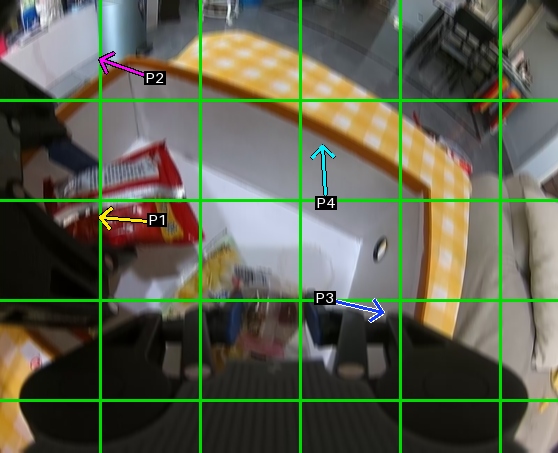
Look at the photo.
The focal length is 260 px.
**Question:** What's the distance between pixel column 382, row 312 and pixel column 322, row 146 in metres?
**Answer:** 0.135 m

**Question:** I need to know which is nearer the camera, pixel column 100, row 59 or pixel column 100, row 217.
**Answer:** pixel column 100, row 217

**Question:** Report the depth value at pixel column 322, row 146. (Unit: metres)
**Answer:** 0.195 m

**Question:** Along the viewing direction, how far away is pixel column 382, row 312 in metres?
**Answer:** 0.179 m

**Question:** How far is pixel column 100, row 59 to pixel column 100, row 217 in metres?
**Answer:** 1.378 m

